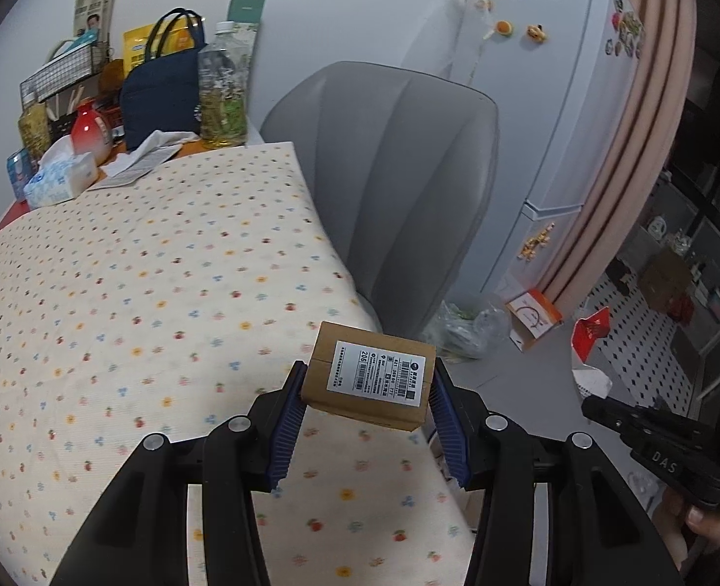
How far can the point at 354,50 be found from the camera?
73.0 cm

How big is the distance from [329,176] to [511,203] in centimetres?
63.4

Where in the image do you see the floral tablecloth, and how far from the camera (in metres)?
[136,291], 0.212 metres

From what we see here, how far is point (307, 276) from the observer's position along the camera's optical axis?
0.253 m

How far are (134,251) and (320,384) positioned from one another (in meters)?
0.273

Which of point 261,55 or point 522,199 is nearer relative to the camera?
point 261,55

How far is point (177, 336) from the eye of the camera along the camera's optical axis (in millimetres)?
192

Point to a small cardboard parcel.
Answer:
[372,377]

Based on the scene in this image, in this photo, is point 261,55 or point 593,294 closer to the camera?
point 261,55

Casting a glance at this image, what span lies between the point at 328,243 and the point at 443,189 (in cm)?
23.1

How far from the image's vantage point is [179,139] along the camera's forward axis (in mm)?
445

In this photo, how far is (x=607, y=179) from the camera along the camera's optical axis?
2.725 ft

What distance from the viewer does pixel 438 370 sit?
106mm

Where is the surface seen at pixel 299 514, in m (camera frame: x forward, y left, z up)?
(0.129, 0.033, -0.119)

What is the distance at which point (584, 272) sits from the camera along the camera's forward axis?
105.1cm

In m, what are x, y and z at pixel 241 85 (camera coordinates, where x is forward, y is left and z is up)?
(0.388, 0.199, 0.345)

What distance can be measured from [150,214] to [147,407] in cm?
24.1

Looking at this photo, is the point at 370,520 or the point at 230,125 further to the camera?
the point at 230,125

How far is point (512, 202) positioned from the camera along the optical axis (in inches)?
34.11
